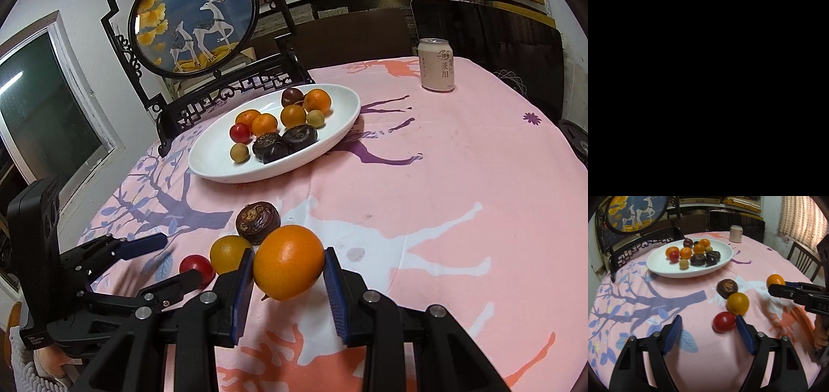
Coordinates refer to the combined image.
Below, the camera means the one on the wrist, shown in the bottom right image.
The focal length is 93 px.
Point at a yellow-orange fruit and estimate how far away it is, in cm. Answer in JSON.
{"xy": [737, 303], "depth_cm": 12.9}
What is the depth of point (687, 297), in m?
0.168
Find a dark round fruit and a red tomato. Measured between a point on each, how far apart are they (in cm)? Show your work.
Dark round fruit: at (727, 288), depth ≈ 16.2 cm
Red tomato: at (724, 322), depth ≈ 11.3 cm
Difference in the image plane ≈ 4.6 cm
Depth difference = 16.2 - 11.3 = 4.9 cm
Straight-line distance = sqrt(difference in the image plane^2 + depth difference^2) = sqrt(4.6^2 + 4.9^2) = 6.7 cm
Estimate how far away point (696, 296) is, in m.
0.170
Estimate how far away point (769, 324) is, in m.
0.128
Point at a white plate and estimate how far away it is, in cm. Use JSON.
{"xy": [723, 262], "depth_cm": 18.7}
